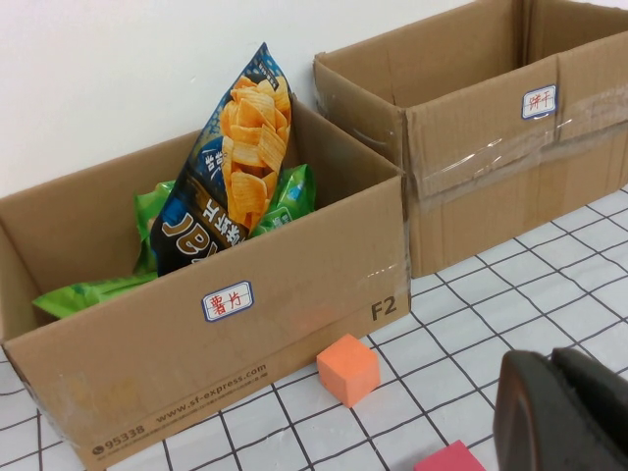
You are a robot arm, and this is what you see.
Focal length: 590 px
### In the real world, how wide is the orange cube located at x=347, y=365?
[A] 3.0 cm
[B] 5.0 cm
B

### what depth is the orange cube located at x=347, y=365 at
[A] 12.9 cm
[B] 47.0 cm
[C] 24.6 cm
[D] 89.8 cm
B

### What's the range from the camera to the pink block located at x=447, y=455?
[A] 39.5 cm
[B] 71.2 cm
A

### In this picture, how far from the camera is the chip bag located at x=223, y=190?
[A] 97.6 cm
[B] 45.7 cm
B

